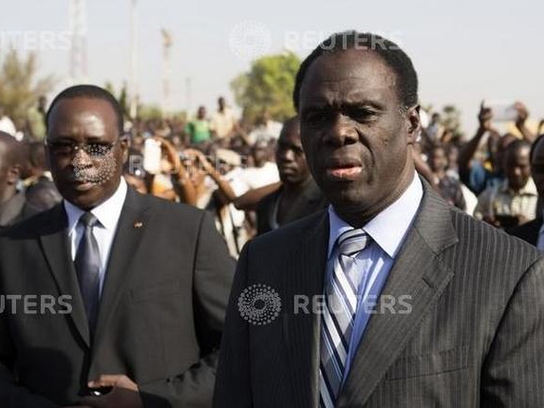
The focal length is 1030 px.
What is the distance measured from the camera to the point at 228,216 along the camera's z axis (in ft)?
28.5

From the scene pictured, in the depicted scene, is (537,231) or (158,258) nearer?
(158,258)

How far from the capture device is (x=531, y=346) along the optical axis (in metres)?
2.09

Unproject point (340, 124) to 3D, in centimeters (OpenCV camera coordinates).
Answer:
(15, -17, 222)

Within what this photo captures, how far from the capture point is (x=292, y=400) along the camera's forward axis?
2.24 meters

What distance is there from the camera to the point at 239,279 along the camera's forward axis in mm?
2548

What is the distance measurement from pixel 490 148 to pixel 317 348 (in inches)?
482

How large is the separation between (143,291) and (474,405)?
1604 mm

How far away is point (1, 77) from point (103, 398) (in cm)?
3286

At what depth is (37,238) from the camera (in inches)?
141

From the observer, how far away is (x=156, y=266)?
11.6 feet

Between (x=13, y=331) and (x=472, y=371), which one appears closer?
(x=472, y=371)

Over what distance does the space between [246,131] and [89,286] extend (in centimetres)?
2124

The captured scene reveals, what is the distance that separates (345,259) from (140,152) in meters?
8.36

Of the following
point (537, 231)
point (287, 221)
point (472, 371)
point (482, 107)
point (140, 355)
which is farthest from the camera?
point (482, 107)

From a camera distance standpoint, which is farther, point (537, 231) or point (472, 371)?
point (537, 231)

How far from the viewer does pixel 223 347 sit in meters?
2.51

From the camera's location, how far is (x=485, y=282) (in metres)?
2.15

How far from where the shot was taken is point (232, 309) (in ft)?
8.22

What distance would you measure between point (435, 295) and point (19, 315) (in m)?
1.76

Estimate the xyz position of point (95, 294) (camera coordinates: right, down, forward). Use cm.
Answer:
(-60, 31, 348)

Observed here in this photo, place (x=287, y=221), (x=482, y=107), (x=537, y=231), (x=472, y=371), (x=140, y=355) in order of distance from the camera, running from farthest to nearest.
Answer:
(x=482, y=107), (x=287, y=221), (x=537, y=231), (x=140, y=355), (x=472, y=371)

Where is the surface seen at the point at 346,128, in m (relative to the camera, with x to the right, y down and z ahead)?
(0.16, -0.16, 2.21)
